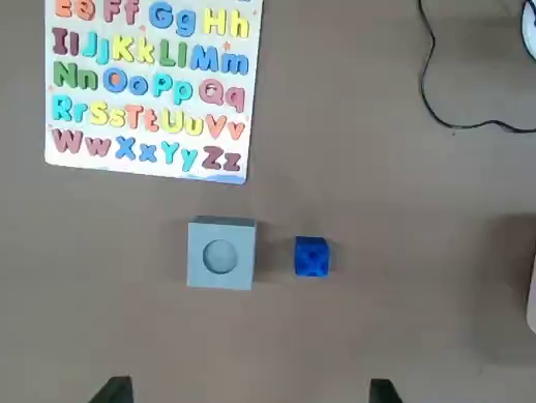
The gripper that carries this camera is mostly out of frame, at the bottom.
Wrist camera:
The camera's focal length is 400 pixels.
Align with the small blue toy at [313, 251]: left or right? Tell me briefly.
right
I need the approach-axis distance from the fingertips to the small blue toy at [313, 251]. In cm, please. Tell me briefly.
Still 41 cm.
